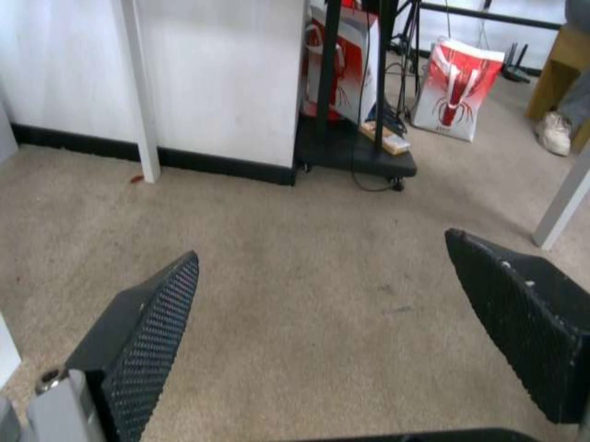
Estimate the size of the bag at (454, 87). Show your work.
Actual size: about 26.6 cm
Edge pixels: (424, 79), (484, 96)
Apparent size = sqrt((484 - 424)^2 + (96 - 79)^2) = 62 px
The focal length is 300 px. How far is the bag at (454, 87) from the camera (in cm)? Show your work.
Depth = focal length * actual size / apparent size = 300 * 26.6 / 62 = 128.7 cm
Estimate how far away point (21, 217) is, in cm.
75.7
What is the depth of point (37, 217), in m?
0.76
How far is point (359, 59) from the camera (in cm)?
95.8
